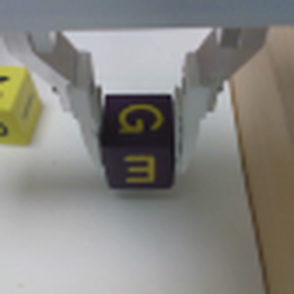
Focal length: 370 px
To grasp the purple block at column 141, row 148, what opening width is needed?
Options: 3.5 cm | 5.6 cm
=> 3.5 cm
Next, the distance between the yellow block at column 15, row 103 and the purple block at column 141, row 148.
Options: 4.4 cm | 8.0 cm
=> 8.0 cm
